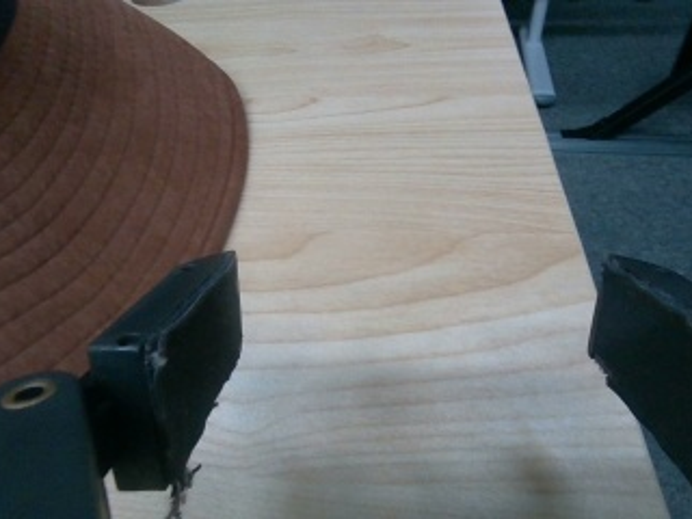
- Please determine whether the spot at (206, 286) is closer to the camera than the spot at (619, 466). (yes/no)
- yes
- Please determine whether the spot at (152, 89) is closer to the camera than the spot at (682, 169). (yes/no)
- yes
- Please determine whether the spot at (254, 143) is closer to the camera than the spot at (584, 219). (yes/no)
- yes
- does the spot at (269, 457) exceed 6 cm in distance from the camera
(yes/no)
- yes
